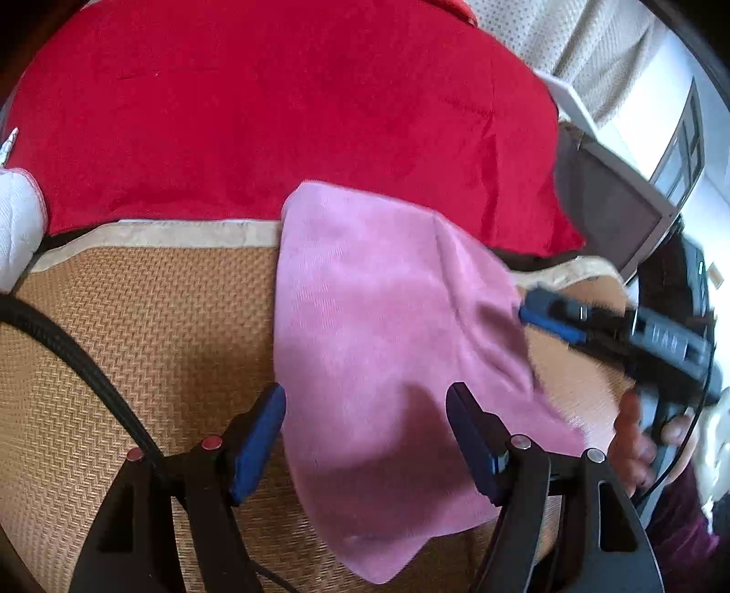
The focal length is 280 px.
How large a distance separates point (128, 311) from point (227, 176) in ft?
0.652

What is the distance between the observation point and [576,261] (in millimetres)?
495

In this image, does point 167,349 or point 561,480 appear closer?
point 561,480

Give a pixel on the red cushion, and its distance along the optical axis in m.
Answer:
(274, 114), 0.282 m

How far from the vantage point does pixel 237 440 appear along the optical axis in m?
0.083

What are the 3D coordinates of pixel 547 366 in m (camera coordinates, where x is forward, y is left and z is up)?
(0.330, -0.261, -0.078)

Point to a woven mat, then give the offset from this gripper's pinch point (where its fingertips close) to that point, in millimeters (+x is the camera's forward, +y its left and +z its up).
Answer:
(137, 319), offset (54, 198, 27)

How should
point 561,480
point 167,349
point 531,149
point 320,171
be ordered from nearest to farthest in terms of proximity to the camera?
point 561,480 → point 167,349 → point 320,171 → point 531,149

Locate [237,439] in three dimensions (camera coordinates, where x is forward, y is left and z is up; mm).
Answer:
(83, 44, -45)

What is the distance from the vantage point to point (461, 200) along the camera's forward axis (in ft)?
1.387

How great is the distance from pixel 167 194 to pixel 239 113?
0.136 meters

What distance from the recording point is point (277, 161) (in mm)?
305

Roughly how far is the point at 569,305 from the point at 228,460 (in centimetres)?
19.7

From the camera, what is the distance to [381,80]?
1.017 ft

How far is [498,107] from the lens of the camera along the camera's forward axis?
1.275ft

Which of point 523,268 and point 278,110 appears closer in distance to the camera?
point 278,110

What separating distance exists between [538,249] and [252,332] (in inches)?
23.95

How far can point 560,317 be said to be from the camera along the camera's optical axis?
0.490ft

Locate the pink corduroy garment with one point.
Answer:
[379, 347]

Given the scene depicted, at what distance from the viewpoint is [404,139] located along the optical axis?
0.357 meters
